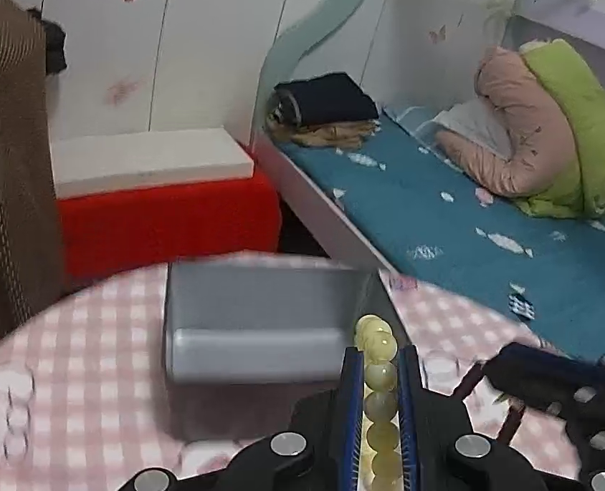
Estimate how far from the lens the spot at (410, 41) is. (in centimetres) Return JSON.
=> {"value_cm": 165}
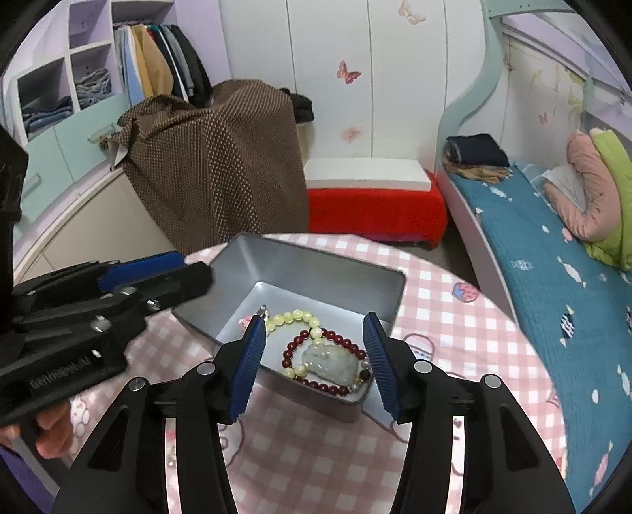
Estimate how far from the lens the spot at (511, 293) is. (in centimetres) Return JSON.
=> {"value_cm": 52}
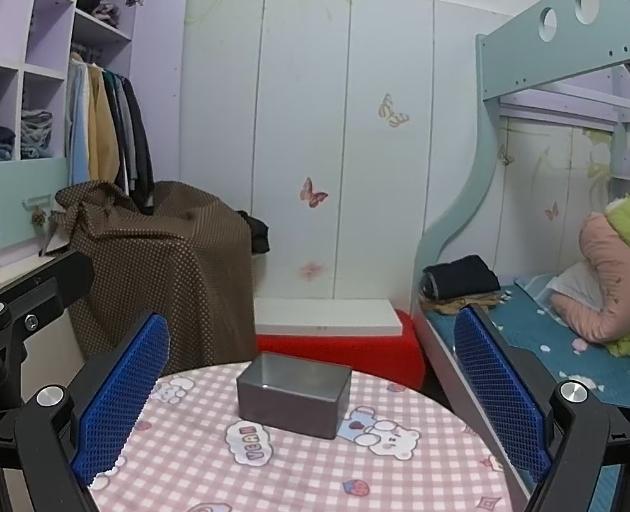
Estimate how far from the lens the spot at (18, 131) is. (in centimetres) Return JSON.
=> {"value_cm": 86}
